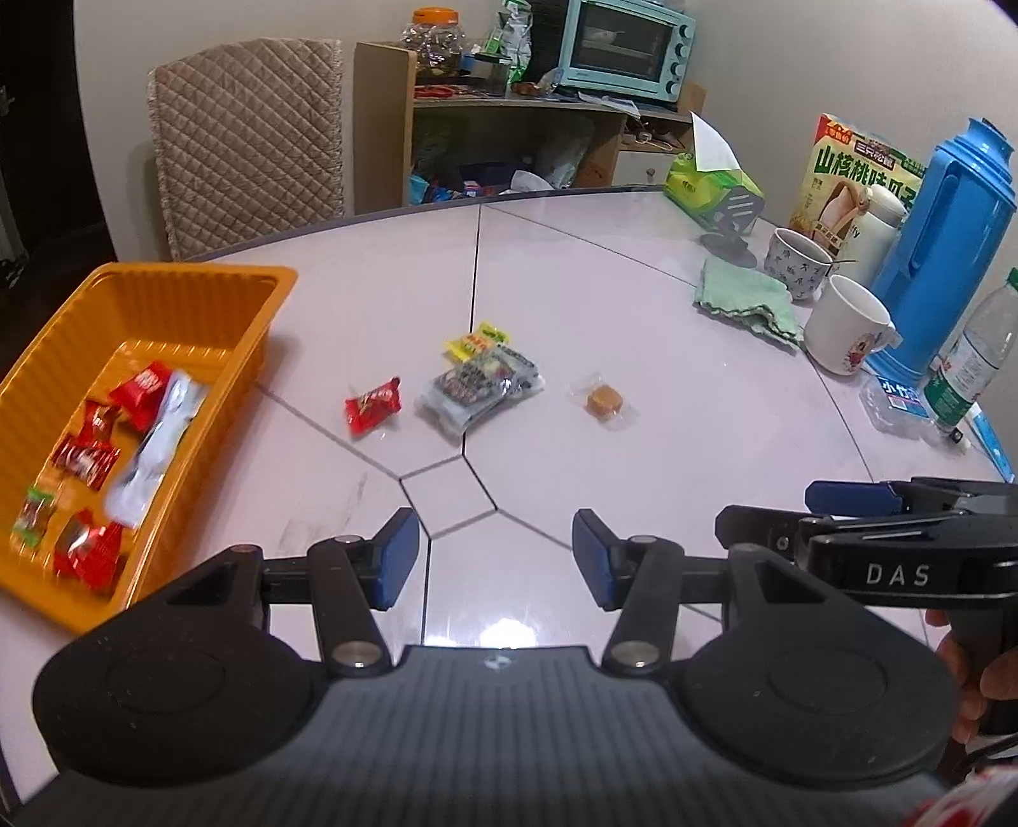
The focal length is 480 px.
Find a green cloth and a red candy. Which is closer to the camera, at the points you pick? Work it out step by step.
Green cloth: pixel (748, 298), depth ≈ 44.6 cm
Red candy: pixel (374, 405), depth ≈ 30.0 cm
Comparison: 30.0 < 44.6
Closer to the camera: red candy
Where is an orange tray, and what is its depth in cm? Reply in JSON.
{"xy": [190, 286], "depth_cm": 30.5}
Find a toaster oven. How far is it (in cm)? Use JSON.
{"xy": [624, 47], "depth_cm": 99.2}
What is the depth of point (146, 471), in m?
0.232
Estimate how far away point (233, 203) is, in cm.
87.3
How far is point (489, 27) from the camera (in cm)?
102.4
